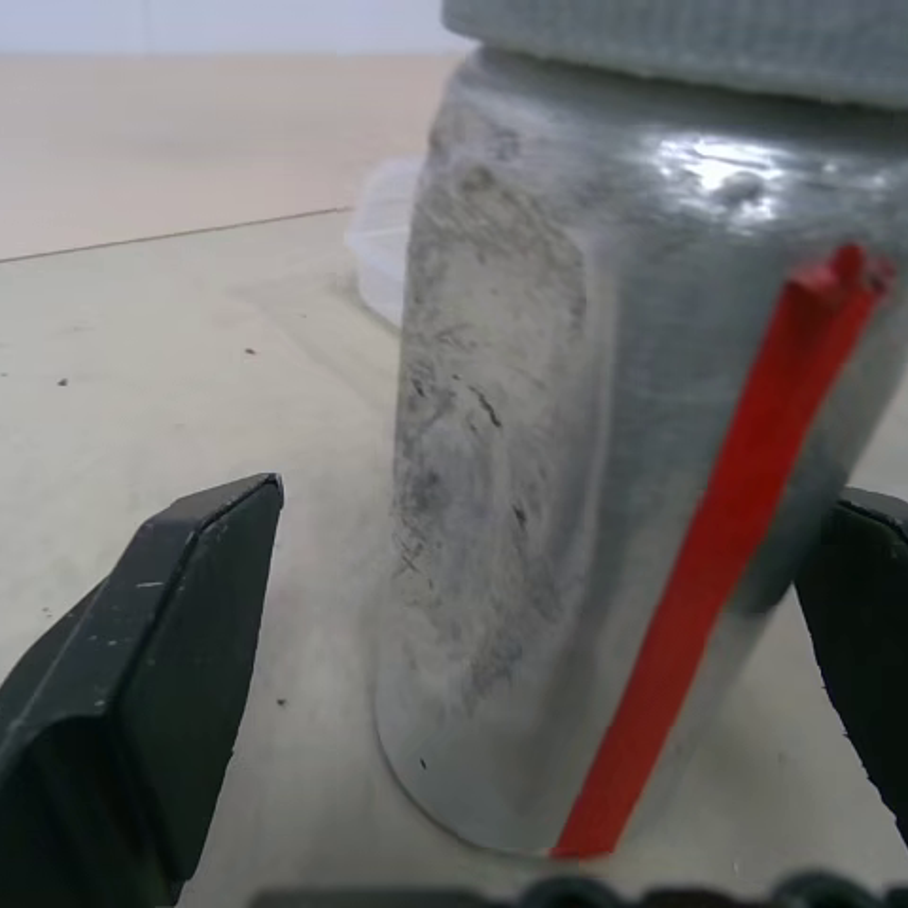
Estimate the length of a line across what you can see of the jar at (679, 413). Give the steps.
True size ≈ 4.6 cm
Endpoints: (400, 375), (866, 440)
Size in the image = √((866 - 400)² + (440 - 375)²) = 471 px
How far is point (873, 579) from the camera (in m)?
0.077
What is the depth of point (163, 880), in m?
0.068
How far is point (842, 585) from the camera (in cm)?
8.2
